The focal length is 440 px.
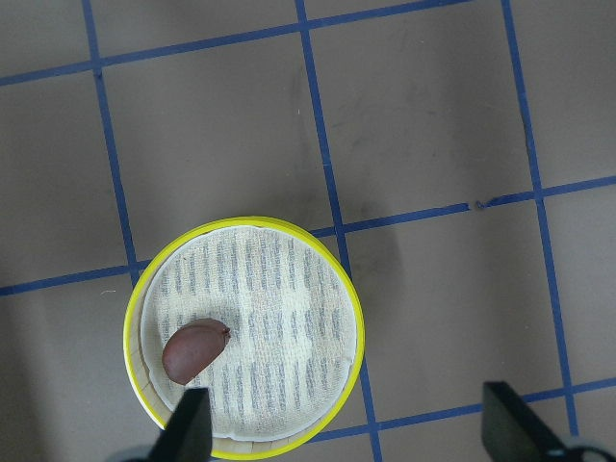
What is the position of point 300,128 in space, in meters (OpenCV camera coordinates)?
(-0.015, -0.116, 0.518)

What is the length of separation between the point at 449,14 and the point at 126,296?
19.73 inches

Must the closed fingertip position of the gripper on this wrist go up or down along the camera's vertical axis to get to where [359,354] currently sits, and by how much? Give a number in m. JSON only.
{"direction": "down", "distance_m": 0.055}

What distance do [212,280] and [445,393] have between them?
1.015 ft

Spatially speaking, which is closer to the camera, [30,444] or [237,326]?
[237,326]

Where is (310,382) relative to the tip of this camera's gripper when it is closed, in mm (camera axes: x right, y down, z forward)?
(-14, 93, 280)

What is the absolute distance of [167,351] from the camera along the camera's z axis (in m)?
0.414

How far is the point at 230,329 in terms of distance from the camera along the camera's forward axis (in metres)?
0.441

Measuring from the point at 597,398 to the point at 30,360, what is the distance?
0.679m

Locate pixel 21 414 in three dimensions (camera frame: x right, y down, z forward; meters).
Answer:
(-0.347, 0.222, 0.524)

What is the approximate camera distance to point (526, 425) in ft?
0.384

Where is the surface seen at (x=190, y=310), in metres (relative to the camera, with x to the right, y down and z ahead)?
(-0.122, 0.081, 0.440)

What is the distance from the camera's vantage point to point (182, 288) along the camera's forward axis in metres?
0.439

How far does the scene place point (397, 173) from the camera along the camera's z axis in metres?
0.522

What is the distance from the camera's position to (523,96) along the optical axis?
1.708 ft

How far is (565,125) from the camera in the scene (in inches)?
20.56

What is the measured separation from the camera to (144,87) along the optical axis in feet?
1.685

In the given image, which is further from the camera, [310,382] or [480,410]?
[480,410]

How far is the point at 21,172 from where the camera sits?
0.514 meters

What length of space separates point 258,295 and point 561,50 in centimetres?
44.9

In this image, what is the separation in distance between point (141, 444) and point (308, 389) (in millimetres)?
240

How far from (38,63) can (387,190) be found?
0.430m

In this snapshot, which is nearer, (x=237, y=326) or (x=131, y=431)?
(x=237, y=326)

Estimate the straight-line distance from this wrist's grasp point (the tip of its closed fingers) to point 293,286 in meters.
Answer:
0.281

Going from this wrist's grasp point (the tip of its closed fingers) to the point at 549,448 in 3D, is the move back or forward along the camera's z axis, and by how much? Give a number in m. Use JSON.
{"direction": "back", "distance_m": 0.050}
